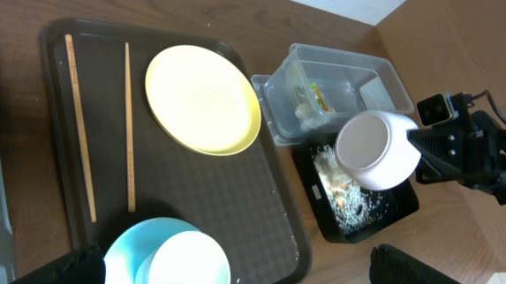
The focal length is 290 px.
Q: For someone facing the lens head-on, which arm, right or left, would have to reach across their body to touch the white bowl at (377, 155)?
A: right
Q: Starting from the middle of the photo, should the arm slide right or left to avoid the white bowl at (377, 155)?
A: left
